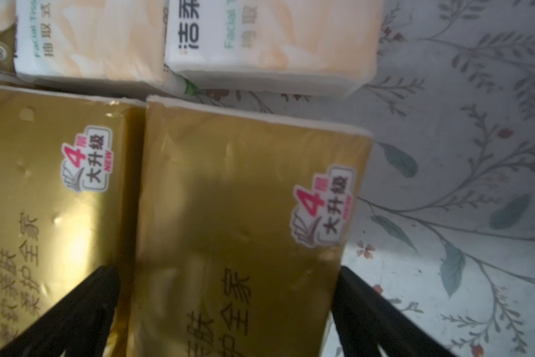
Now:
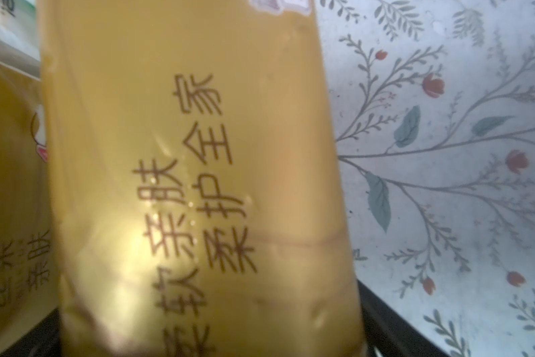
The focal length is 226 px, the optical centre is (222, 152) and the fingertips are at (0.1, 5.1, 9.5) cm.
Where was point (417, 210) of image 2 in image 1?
[490, 288]
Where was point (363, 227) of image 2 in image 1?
[428, 287]
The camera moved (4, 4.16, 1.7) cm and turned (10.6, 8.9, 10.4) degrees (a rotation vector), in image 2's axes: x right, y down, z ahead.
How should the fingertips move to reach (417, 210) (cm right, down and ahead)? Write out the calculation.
Same point in image 1: (490, 288)
Lens distortion: small, but non-square pixels can throw off triangulation
Depth ≈ 12.3 cm
Right of the camera ≈ 10.7 cm
Down from the camera ≈ 3.0 cm
Offset = (right, down, depth) − fingertips = (10.7, 3.0, 12.3) − (0.1, 5.1, 9.5) = (10.6, -2.1, 2.8) cm
Between the fingers? no
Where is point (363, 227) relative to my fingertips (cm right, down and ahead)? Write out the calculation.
Same point in image 1: (428, 287)
Lens distortion: small
With the camera's turn undone = (428, 287) rotated by (-10.6, -8.9, -10.4) degrees = (413, 289)
Parallax in y = 289 − 227 = 62 px
Pixels from centre = 289 − 152 = 137 px
Depth = (focal length × move down − pixels from centre × move ahead) ÷ parallax = (226 × 4.16 − 137 × 1.7) ÷ 62 = (940.16 − 232.9) ÷ 62 = 707.26 ÷ 62 = 11.4 cm
Right of the camera ≈ 7.2 cm
Down from the camera ≈ 3.6 cm
Offset = (right, down, depth) − fingertips = (7.2, 3.6, 11.4) − (0.1, 5.1, 9.5) = (7.1, -1.5, 1.9) cm
Between the fingers? no
